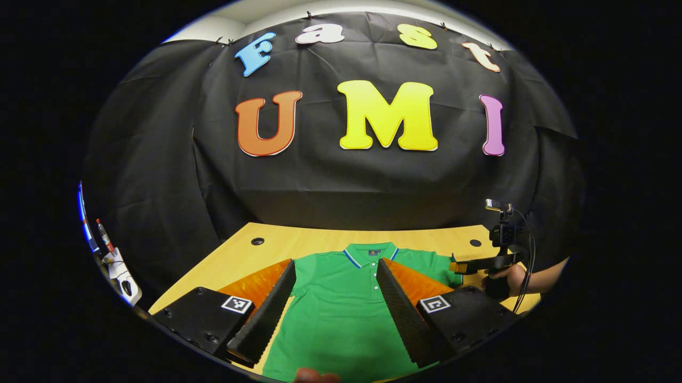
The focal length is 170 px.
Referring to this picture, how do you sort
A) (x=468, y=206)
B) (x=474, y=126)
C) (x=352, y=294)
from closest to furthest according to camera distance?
(x=352, y=294) → (x=474, y=126) → (x=468, y=206)

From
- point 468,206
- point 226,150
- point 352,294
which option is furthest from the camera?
point 226,150

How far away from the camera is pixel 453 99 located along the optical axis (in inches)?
17.37

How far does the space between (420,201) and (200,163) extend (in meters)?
0.97

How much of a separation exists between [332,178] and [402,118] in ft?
1.14

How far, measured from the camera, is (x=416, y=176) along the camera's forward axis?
0.54 m

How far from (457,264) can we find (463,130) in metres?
0.51

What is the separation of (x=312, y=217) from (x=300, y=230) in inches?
3.08

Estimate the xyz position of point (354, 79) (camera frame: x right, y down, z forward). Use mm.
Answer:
(55, -481, 491)

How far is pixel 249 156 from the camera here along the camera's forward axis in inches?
24.52

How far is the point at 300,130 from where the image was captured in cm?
57.6

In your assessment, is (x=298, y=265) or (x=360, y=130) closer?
(x=298, y=265)

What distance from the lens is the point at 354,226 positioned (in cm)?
65.1

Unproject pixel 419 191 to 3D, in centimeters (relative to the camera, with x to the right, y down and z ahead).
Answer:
(28.5, -1.0, 55.6)

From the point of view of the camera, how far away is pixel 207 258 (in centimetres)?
40.9

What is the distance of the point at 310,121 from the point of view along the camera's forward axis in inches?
22.12

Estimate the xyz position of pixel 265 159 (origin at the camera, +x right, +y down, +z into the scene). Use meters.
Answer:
(-0.293, -0.156, 0.620)

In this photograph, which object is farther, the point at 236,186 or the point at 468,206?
the point at 236,186

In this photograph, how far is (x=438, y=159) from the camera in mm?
521

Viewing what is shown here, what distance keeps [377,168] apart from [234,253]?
1.960 feet

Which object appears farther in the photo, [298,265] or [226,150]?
[226,150]

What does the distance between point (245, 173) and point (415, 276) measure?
721 mm

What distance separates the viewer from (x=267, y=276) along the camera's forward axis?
4.25 inches
